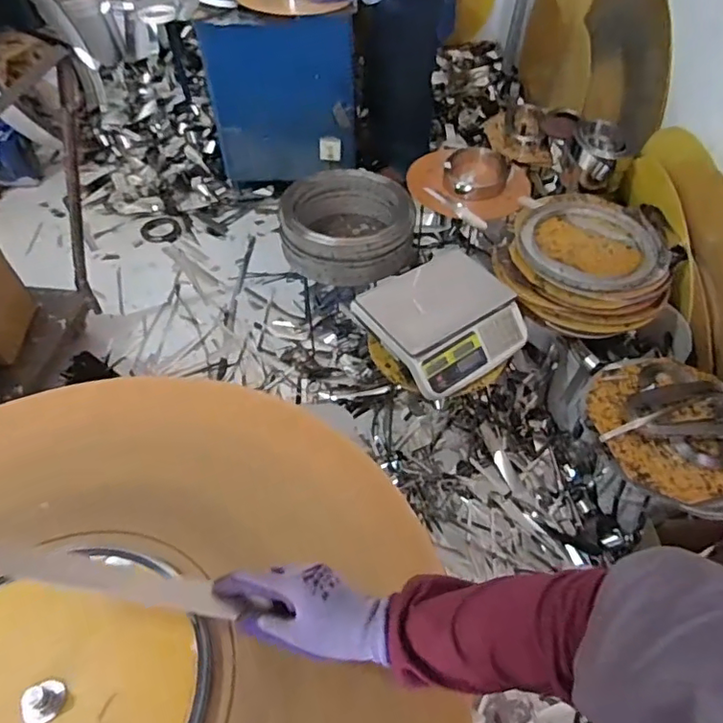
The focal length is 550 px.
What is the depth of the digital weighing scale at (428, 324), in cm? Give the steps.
Endpoints: (391, 276), (482, 377)
Actual span: about 33.0 cm
Apparent span = sqrt((482 - 391)^2 + (377 - 276)^2) = 136 px
Depth = focal length * actual span / apparent span = 550 * 33.0 / 136 = 133.5 cm
